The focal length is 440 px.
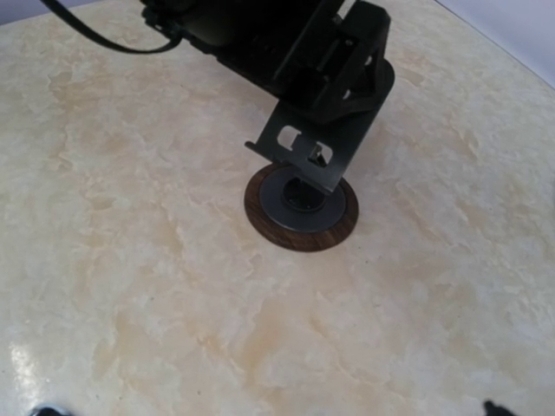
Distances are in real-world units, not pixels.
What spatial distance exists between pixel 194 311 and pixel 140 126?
202 mm

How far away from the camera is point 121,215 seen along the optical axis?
1.132 ft

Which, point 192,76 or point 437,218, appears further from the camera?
point 192,76

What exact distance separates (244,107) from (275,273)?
0.632 feet

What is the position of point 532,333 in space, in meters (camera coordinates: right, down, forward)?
(0.197, 0.095, 0.300)

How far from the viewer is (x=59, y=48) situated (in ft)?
1.635

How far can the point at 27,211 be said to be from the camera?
34.0 centimetres

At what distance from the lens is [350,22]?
213 mm

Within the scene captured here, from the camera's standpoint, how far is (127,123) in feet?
1.361

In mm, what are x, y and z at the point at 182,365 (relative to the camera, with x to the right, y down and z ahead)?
(-59, 101, 273)

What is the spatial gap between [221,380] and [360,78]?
20.5 cm

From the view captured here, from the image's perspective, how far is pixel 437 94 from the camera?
0.482 metres

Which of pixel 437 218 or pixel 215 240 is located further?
pixel 437 218

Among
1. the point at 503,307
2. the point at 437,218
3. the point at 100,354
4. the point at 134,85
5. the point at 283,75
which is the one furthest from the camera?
the point at 134,85

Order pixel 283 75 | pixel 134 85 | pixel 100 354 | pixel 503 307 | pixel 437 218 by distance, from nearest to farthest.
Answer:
pixel 283 75 < pixel 100 354 < pixel 503 307 < pixel 437 218 < pixel 134 85

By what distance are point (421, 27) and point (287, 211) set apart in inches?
16.01

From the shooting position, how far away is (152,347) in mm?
279

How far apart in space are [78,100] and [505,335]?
450 millimetres

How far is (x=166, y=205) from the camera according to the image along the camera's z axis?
0.355 meters

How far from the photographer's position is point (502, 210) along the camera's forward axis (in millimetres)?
377

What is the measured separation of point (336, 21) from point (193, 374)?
224mm

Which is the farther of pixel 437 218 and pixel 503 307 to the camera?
pixel 437 218

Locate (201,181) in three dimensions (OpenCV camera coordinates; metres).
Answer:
(-0.061, -0.023, 0.374)
